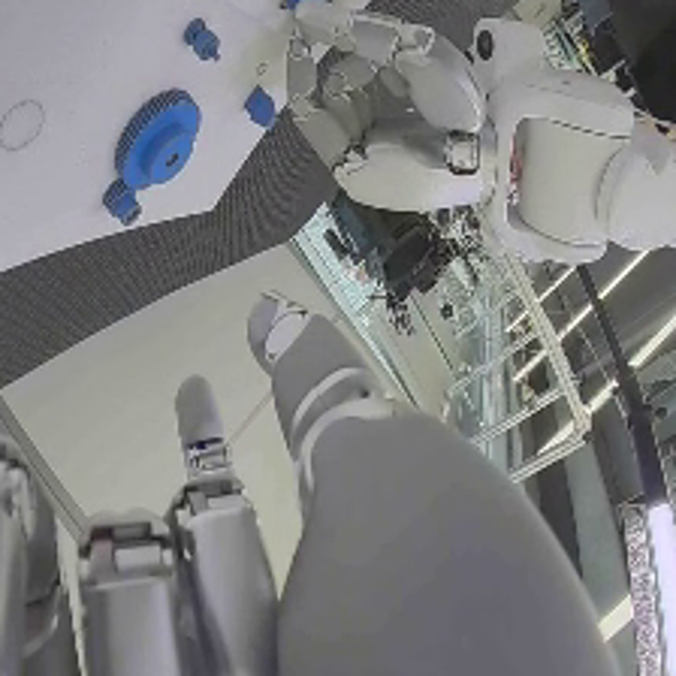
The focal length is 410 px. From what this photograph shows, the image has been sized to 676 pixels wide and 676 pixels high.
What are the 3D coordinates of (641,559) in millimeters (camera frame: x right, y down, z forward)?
(495, 251, 510)

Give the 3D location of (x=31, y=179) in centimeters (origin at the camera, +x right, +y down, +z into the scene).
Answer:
(-16.0, -7.8, 18.3)

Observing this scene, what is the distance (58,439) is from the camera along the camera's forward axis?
896 millimetres

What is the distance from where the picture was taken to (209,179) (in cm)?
37.5

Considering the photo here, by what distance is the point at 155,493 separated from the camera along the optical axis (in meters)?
1.055

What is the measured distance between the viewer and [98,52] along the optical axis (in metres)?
0.166

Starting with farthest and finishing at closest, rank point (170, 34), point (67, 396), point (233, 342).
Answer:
1. point (233, 342)
2. point (67, 396)
3. point (170, 34)

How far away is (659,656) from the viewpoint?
16.18 inches

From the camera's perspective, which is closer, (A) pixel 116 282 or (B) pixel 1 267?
(B) pixel 1 267

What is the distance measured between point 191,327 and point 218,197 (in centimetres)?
94.4

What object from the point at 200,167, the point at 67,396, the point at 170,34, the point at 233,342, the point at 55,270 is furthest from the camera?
the point at 233,342

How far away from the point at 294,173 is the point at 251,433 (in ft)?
3.057

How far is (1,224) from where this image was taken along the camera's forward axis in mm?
183

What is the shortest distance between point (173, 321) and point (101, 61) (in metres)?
1.167

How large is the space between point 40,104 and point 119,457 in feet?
3.393

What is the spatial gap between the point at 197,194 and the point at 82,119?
0.627 feet

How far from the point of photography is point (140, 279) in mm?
413

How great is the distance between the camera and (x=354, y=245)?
2270 mm

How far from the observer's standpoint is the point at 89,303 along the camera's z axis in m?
0.348

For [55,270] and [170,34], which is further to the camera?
[55,270]

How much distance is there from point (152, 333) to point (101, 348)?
0.174 metres

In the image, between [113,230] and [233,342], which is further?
[233,342]

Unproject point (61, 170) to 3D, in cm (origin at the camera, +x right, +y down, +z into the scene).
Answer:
(-15.3, -8.5, 20.0)
